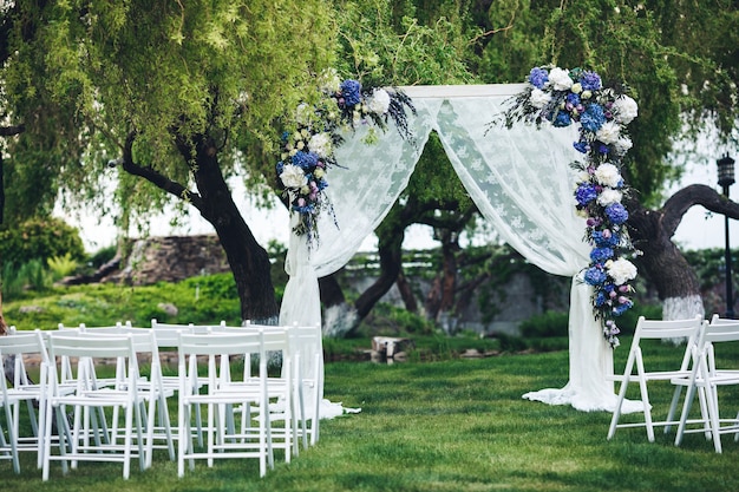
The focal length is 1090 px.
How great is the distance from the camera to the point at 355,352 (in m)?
16.3

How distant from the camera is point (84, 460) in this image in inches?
280

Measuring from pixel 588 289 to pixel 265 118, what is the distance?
326 centimetres

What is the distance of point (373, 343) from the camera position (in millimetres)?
16578

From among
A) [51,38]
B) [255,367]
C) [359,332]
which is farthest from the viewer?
[359,332]

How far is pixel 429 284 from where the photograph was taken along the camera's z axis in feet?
70.7

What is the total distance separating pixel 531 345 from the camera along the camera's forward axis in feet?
55.4

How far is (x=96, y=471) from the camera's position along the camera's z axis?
21.9 ft

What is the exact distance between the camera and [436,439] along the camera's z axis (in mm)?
7730

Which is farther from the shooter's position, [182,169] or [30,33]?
[182,169]

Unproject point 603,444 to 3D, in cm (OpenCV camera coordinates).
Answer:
(158, 134, 735)

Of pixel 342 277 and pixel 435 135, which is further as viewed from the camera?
pixel 342 277

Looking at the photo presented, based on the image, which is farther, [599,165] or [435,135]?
[435,135]

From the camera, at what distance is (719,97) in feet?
47.6

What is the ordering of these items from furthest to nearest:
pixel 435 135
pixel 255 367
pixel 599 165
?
pixel 255 367 > pixel 435 135 > pixel 599 165

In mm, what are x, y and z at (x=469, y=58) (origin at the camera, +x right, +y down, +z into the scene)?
(1158, -2179, 12641)

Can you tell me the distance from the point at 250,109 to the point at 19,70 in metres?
1.74

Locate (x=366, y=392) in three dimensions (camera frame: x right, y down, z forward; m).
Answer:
(-0.03, 1.50, 11.15)

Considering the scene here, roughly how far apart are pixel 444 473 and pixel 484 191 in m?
3.90

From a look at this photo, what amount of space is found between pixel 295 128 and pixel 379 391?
132 inches

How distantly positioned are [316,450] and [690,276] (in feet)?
29.5

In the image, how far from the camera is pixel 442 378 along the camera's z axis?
40.5ft

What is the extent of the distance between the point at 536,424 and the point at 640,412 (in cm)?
104
